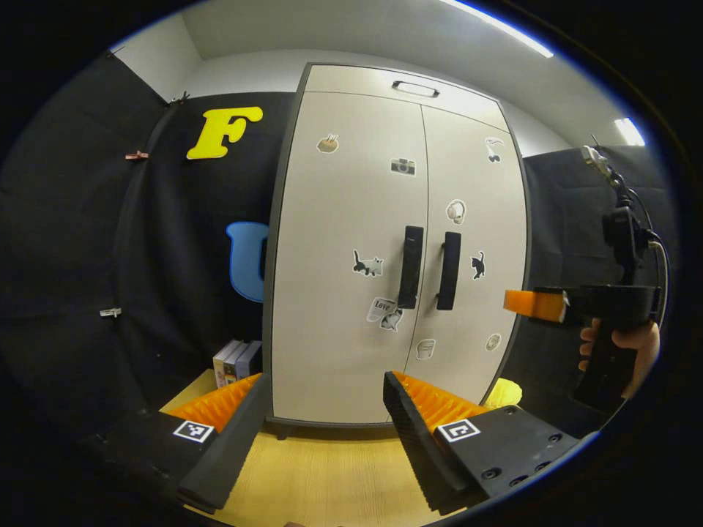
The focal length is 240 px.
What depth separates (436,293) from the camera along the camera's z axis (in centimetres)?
40.9

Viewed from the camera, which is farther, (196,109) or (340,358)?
(196,109)

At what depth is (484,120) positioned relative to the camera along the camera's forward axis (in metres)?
0.42

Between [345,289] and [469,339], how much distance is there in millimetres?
290

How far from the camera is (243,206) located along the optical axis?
0.76 metres

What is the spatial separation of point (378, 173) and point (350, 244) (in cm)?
15.7

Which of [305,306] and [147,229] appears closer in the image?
[305,306]

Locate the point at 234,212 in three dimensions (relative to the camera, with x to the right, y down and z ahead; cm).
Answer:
(-41.9, -21.3, 75.5)

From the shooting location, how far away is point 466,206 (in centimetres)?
41.2

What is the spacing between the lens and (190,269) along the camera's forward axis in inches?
28.42

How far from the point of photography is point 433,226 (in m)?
0.40

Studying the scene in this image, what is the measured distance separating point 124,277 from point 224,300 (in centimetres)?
44.8

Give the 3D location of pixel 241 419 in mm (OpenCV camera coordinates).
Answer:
(-50, 86, 79)

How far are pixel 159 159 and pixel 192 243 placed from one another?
0.48m

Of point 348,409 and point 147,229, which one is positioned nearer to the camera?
point 348,409

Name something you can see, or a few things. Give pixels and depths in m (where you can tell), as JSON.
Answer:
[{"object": "handle", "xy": [414, 88]}, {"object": "beige double-door shoe cabinet", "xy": [343, 219], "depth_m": 0.389}]

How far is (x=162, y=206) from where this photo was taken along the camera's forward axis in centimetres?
66.4

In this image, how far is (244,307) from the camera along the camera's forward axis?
2.529 feet
